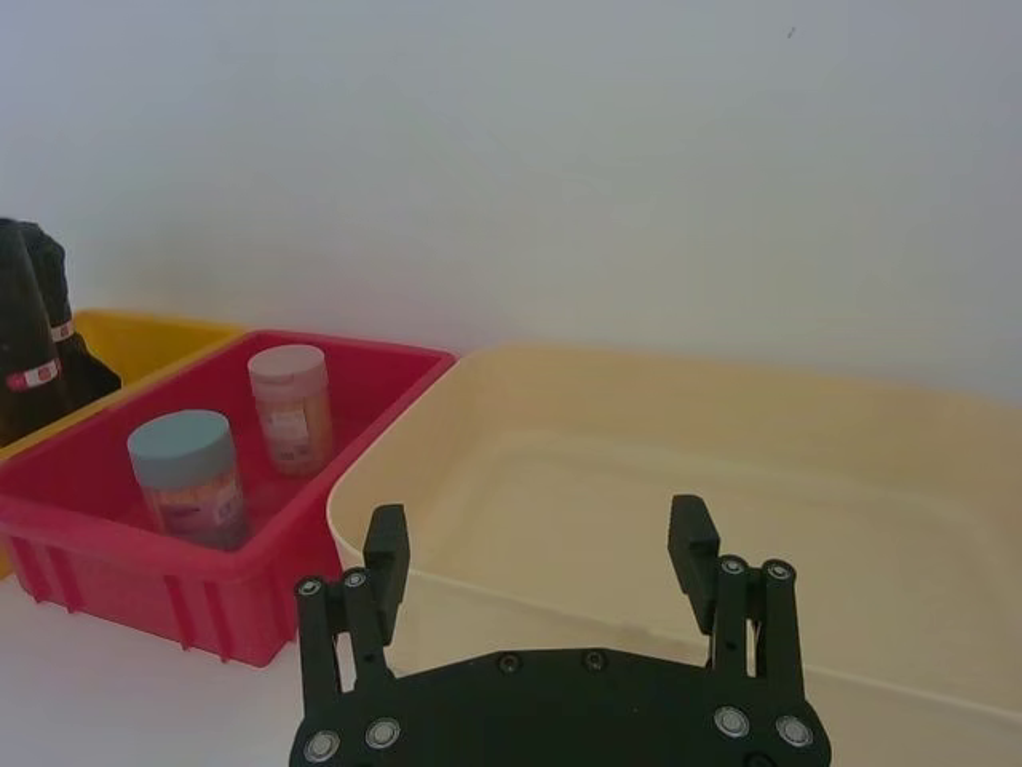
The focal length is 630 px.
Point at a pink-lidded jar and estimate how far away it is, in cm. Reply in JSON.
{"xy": [289, 379], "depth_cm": 39.9}
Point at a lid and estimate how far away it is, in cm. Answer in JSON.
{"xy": [182, 448], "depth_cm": 31.4}
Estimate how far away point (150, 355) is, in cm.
53.5
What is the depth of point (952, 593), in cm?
34.2
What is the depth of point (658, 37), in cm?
36.5
